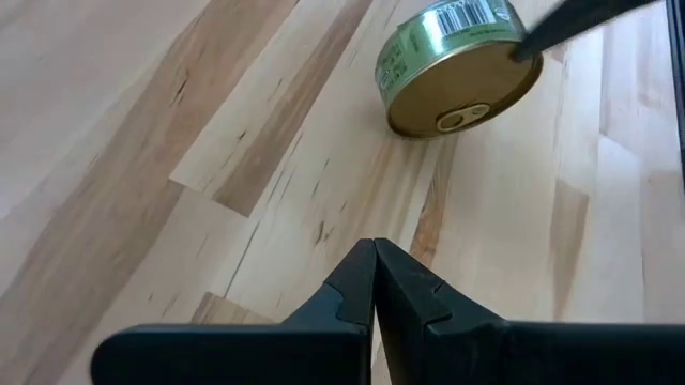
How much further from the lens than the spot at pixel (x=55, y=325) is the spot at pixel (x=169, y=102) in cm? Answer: 4.8
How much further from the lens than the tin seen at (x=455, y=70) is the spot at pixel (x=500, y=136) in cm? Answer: 8.8
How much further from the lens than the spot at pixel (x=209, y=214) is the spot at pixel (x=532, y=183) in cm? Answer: 7.5
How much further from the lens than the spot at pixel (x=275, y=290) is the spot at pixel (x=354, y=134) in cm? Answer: 4.7
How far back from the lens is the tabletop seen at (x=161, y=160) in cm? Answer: 17.5
